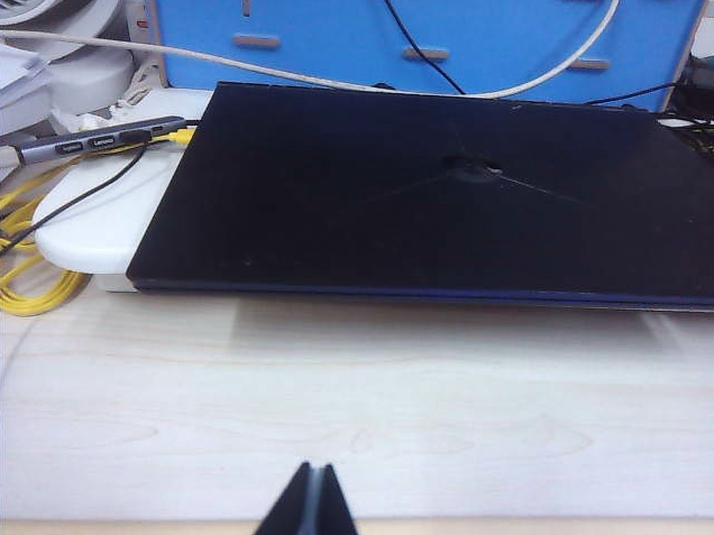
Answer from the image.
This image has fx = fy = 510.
How far from the camera would you say the flat dark navy laptop located at (x=424, y=200) is (cm)? Just the number.

29.1

Taking 30 centimetres as the threshold, is pixel (x=580, y=48) beyond it from the camera? Reply YES or NO.

YES

Determine the distance from pixel (x=686, y=316) to the flat dark navy laptop located at (x=424, y=200). (in cm) Just the number.

18.5

Which is farther from the spot the photo was taken from, pixel (x=12, y=354) or pixel (x=686, y=316)?

pixel (x=686, y=316)

Pixel (x=488, y=312) and pixel (x=194, y=257): which one is nearer to the camera?

pixel (x=194, y=257)

Could you figure out which of pixel (x=674, y=397) and pixel (x=688, y=156) is farther away?

pixel (x=688, y=156)

Next, the distance between pixel (x=488, y=312) and pixel (x=12, y=354). (in cm) Just the number.

26.3

